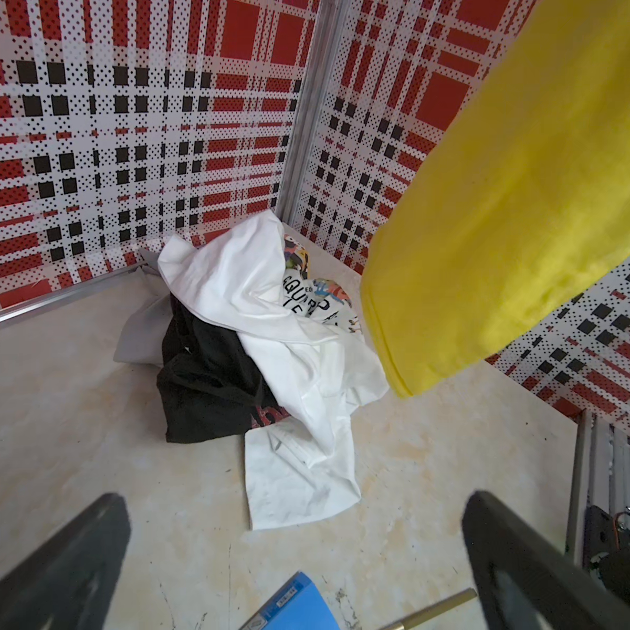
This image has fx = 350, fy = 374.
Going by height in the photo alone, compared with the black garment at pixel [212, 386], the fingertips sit lower.
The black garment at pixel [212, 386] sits 363 millimetres from the camera.
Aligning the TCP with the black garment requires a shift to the left.
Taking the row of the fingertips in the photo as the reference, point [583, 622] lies below it.
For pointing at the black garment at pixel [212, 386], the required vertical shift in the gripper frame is down.
